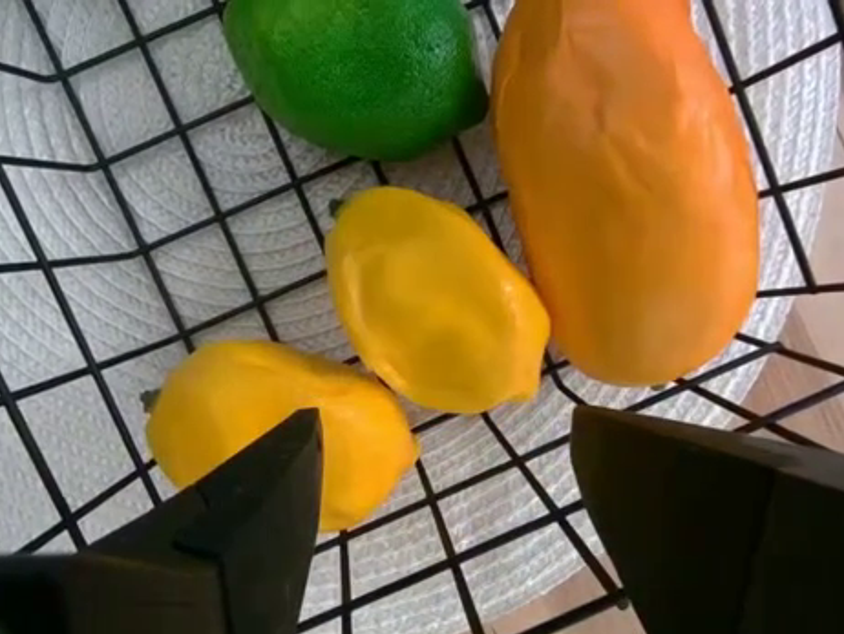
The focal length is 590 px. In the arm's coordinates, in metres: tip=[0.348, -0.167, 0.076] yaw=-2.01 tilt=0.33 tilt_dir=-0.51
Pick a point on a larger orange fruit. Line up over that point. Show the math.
Larger orange fruit: at (625, 183)
Spot straight below the gripper: (431, 396)
Offset right in the picture ≈ 0.042 m
Offset up in the picture ≈ 0.052 m
Picture right, in the arm's axes = (cos(yaw), sin(yaw)) = (cos(-2.01), sin(-2.01)) = (-0.425, -0.905)
Picture up, in the arm's axes = (-sin(yaw), cos(yaw)) = (0.905, -0.425)
Move = offset right × picture right + offset up × picture up = 0.042 × (-0.425, -0.905) + 0.052 × (0.905, -0.425) = (0.029, -0.060) m
New position = tip + move = (0.348, -0.167) + (0.029, -0.060) = (0.377, -0.227) m
Length of the move = √(0.029² + (-0.060)²) = 0.067 m
Lined up before the move (within 0.02 m)? 0.067 ≥ 0.02, so no
